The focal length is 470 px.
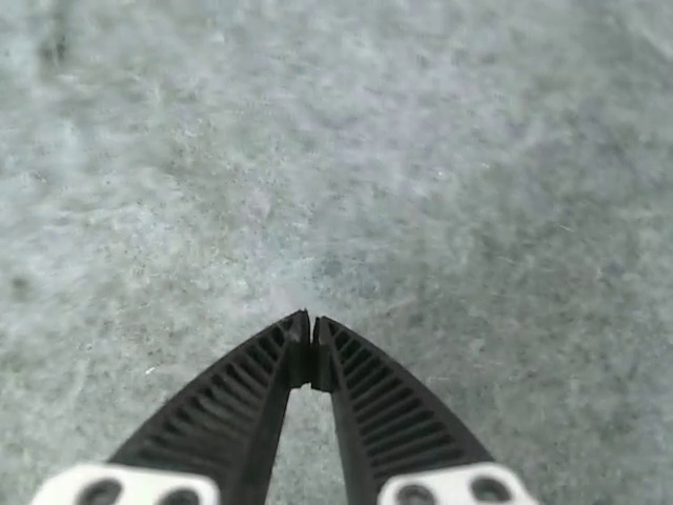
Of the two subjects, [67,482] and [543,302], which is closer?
[67,482]

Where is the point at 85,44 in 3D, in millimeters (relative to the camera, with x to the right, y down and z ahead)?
(-93, -74, 169)

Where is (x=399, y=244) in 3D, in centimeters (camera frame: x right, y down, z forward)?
(1.7, -0.3, 15.6)

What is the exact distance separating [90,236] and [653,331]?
18.6 cm

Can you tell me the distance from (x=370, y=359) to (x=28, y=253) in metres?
0.129

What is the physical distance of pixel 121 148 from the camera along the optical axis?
0.165m

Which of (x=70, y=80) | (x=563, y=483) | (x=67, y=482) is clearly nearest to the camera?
(x=67, y=482)

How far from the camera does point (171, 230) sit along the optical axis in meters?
0.161

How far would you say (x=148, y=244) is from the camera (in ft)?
0.529

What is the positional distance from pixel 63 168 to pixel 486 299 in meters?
0.150

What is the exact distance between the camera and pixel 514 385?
14.8cm

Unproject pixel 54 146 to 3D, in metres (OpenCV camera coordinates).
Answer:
(-0.102, -0.037, 0.166)

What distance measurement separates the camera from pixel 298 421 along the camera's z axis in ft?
0.504

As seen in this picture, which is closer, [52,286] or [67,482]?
[67,482]

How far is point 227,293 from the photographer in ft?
0.521

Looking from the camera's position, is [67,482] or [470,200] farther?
[470,200]

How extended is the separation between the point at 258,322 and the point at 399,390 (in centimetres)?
7.2

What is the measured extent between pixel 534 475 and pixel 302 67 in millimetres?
152

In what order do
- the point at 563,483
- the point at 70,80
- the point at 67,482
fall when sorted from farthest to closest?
the point at 70,80 > the point at 563,483 > the point at 67,482

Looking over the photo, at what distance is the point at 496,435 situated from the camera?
0.147 metres

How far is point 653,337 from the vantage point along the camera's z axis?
14.9 centimetres

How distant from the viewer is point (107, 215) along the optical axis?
0.534 ft
